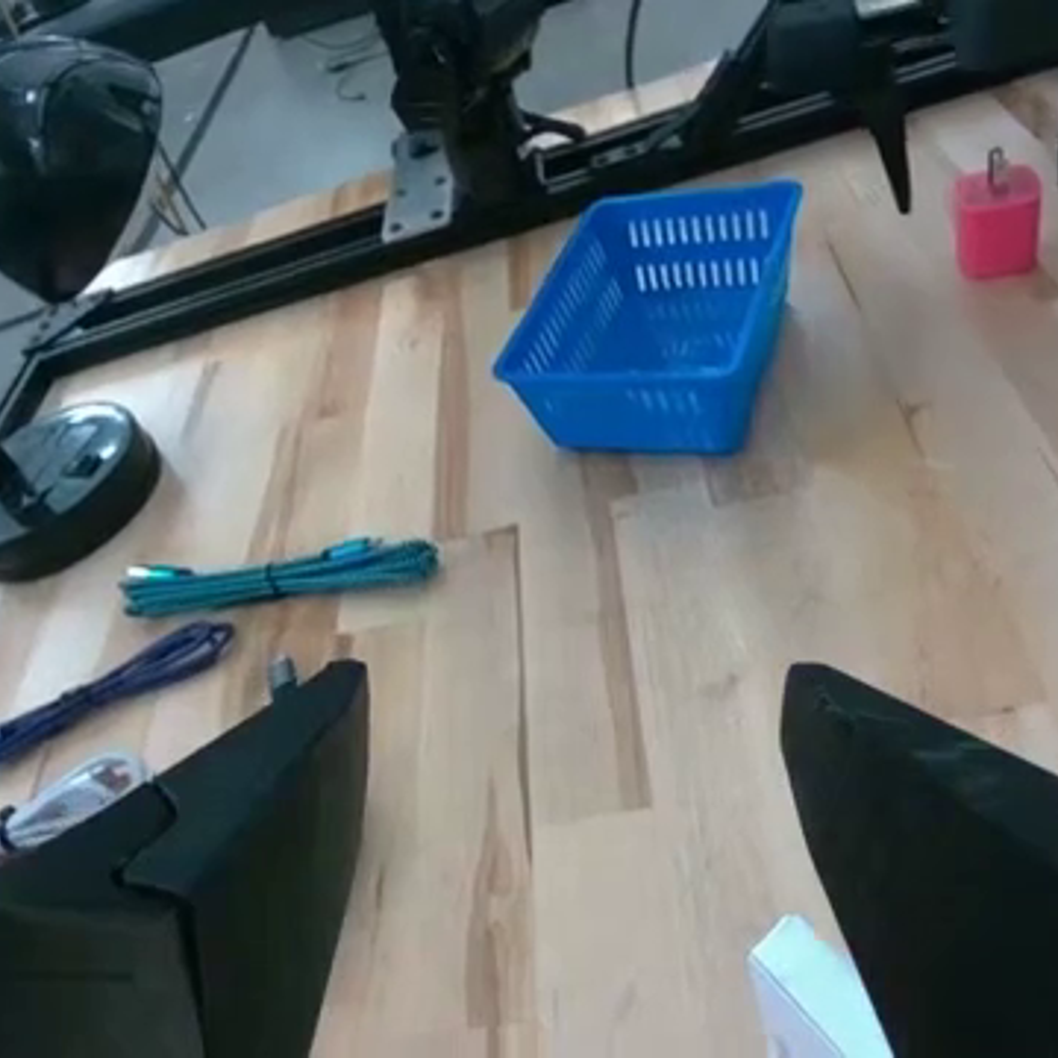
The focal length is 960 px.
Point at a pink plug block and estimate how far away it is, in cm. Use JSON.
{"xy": [991, 224], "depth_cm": 43.3}
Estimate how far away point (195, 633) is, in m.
0.45
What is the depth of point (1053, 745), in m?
0.29
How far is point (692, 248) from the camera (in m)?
0.50
